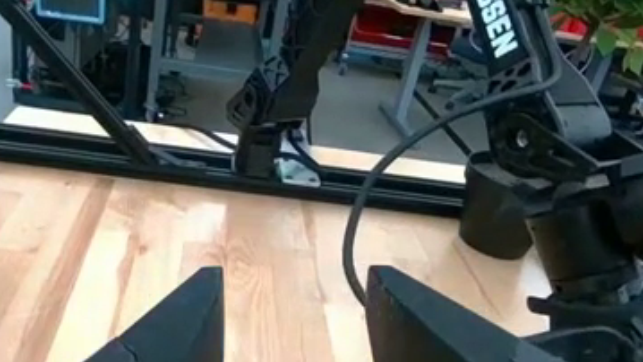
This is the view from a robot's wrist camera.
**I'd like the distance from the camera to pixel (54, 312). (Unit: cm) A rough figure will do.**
I'd say 46 centimeters.

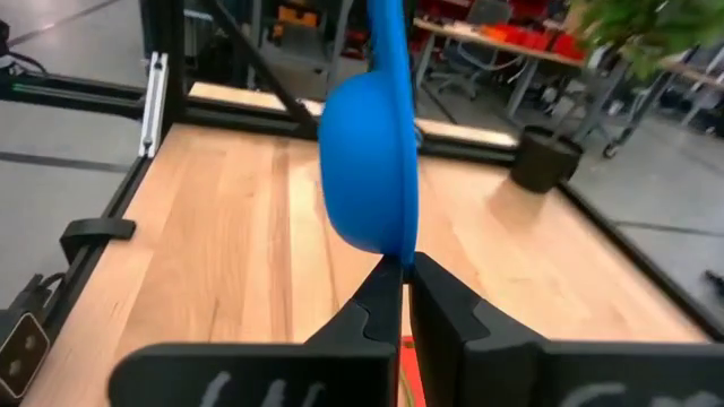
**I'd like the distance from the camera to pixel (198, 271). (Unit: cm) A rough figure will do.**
I'd say 36 centimeters.

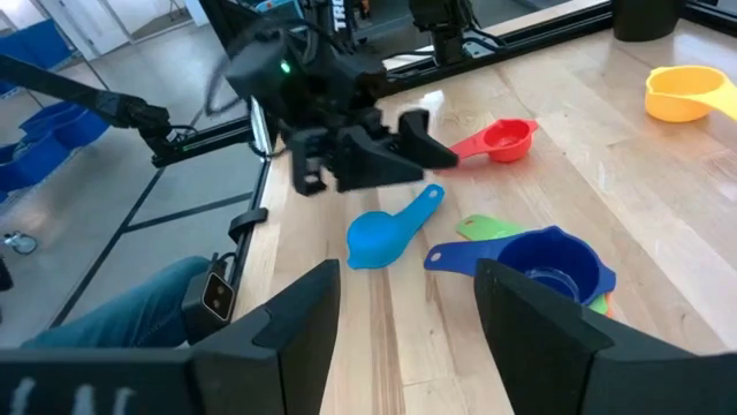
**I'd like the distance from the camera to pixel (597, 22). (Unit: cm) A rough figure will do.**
I'd say 62 centimeters.

